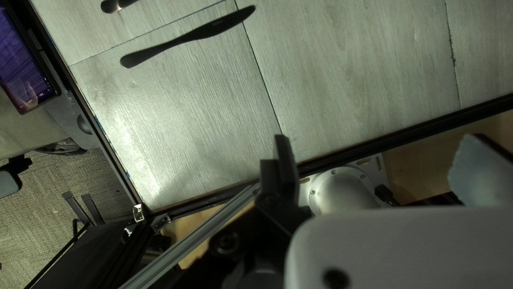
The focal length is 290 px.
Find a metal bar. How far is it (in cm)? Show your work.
Position in the image: (86, 197)
Opposite edges: (84, 194), (100, 224)
Apparent size = √((100 − 84)² + (224 − 194)²) = 34 px
Real size ≈ 19.9 cm
Distance from the camera = focal length × real size / apparent size = 290 × 19.9 / 34 = 169.7 cm
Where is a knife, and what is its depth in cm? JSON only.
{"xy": [221, 24], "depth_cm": 46.2}
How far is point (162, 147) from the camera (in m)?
0.54
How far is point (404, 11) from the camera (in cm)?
45.1
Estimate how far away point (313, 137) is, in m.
0.53
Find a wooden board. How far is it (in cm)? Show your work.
Position in the image: (353, 54)
Opposite edges: (265, 82), (446, 23)
Apparent size = √((446 − 265)² + (82 − 23)²) = 190 px
Real size ≈ 30.2 cm
Distance from the camera = focal length × real size / apparent size = 290 × 30.2 / 190 = 46.1 cm
